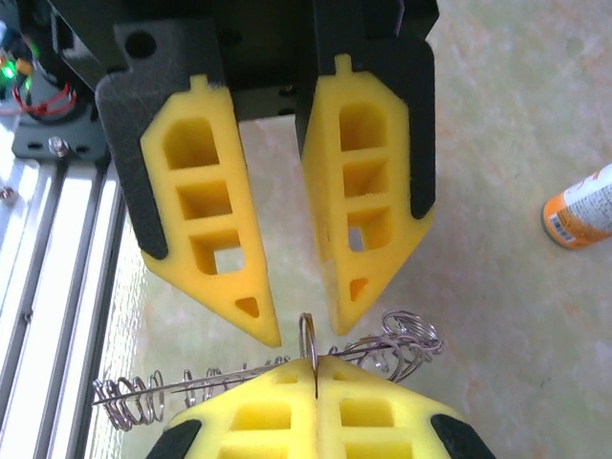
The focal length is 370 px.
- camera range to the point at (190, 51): 76 mm
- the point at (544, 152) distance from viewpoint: 385 mm
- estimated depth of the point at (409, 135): 84 mm
